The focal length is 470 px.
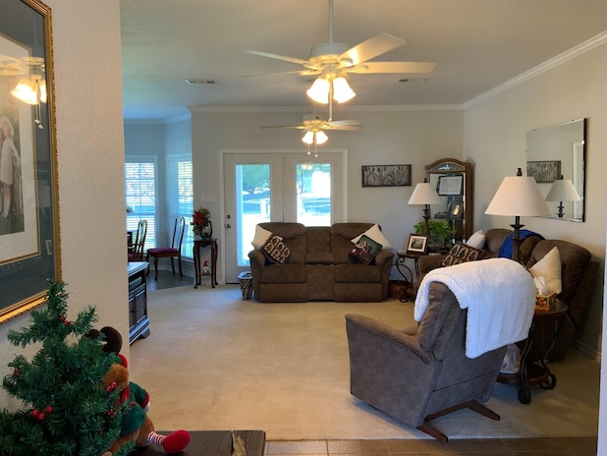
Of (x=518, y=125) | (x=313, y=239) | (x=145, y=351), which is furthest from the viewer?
(x=313, y=239)

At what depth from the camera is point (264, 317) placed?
5.37 m

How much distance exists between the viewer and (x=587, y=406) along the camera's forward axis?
3.17 metres

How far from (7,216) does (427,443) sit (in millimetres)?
2499

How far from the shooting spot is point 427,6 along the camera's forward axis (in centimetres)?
315

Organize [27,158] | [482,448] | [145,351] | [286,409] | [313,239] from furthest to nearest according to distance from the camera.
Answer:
[313,239] > [145,351] > [286,409] > [482,448] > [27,158]

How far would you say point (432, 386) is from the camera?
2705 millimetres

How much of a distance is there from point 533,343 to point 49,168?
3715 millimetres

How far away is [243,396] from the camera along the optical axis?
335 centimetres

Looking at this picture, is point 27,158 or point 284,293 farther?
point 284,293

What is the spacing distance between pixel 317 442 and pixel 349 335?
0.70 meters

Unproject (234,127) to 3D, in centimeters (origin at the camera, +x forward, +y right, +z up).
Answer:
(709, -105, 152)

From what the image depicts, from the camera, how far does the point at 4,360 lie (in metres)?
1.09

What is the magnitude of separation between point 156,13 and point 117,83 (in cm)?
170

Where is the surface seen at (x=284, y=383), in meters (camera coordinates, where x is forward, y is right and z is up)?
(3.57, -0.15, -1.18)

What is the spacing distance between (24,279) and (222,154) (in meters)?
6.10

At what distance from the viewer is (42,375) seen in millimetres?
981

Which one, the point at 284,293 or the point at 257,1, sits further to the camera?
the point at 284,293

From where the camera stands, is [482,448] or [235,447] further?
[482,448]

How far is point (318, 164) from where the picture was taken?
283 inches

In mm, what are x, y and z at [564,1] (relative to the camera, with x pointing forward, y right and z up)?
(3102, 1714, 1488)

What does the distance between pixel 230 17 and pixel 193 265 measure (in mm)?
5398

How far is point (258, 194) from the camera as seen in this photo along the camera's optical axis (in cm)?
722
